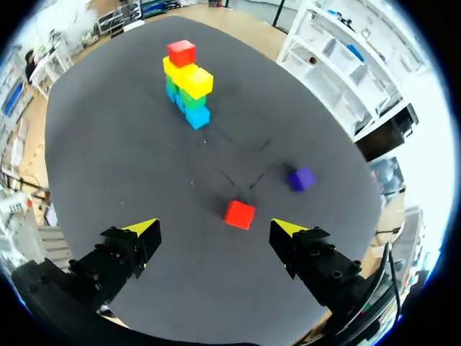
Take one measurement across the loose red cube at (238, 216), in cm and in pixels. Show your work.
Real span ≈ 3.2 cm
Edges: (235, 227), (243, 203)
Span in pixels = √((243 − 235)² + (227 − 203)²) = 25 px
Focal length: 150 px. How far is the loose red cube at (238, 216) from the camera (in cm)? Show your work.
Distance from the camera = focal length × real span / span in pixels = 150 × 3.2 / 25 = 19.2 cm
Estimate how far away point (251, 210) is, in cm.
18.7
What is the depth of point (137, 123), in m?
0.240
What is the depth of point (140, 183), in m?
0.210
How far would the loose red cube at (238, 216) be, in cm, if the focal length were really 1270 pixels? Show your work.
Distance from the camera = focal length × real span / span in pixels = 1270 × 3.2 / 25 = 162.6 cm
